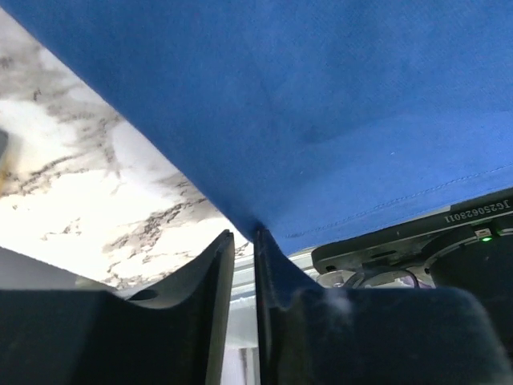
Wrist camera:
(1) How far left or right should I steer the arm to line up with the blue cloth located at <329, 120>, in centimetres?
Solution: That's 3.1 centimetres right.
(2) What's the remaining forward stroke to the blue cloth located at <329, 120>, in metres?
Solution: 0.007 metres along the approach axis.
